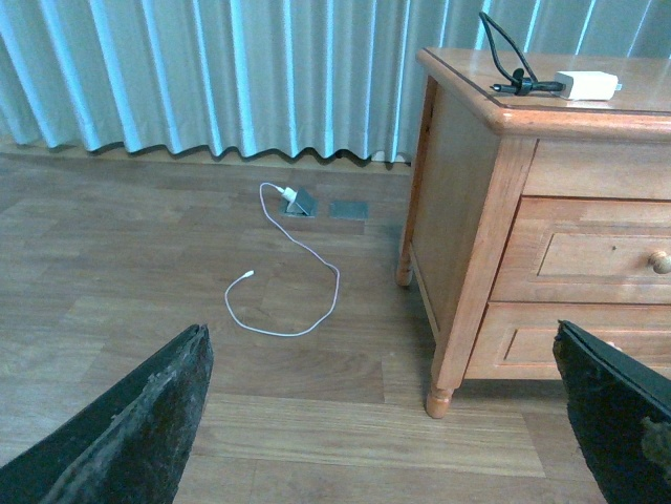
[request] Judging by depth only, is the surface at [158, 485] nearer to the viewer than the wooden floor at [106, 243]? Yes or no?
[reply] Yes
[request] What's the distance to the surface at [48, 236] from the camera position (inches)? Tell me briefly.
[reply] The camera sees the surface at [48, 236] at a depth of 44.6 inches.
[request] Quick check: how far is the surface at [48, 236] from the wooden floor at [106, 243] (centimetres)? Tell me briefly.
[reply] As the crow flies, the surface at [48, 236] to the wooden floor at [106, 243] is 17.1 centimetres.
